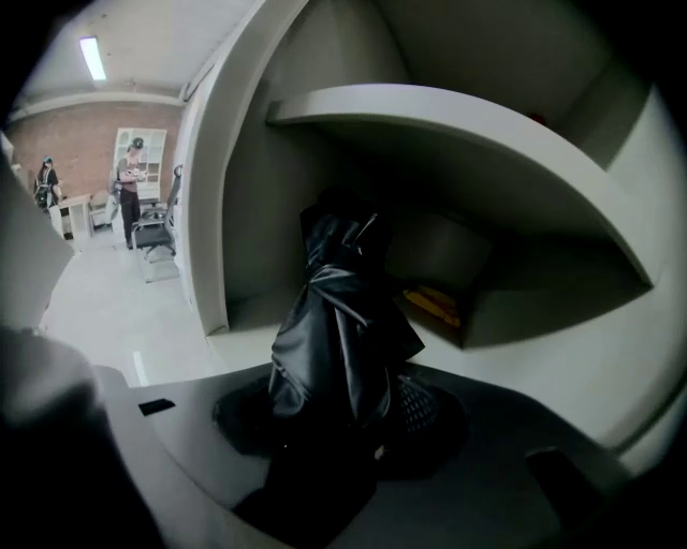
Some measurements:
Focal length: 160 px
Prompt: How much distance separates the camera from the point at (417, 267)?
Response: 385 millimetres.

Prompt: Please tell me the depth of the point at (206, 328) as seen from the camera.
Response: 117 millimetres.

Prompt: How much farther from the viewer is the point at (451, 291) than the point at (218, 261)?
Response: 258 millimetres.

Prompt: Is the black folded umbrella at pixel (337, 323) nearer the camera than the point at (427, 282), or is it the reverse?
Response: The black folded umbrella at pixel (337, 323).

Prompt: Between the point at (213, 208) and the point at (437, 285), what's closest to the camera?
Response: The point at (213, 208).

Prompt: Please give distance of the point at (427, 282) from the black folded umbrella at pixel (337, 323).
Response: 358 millimetres.

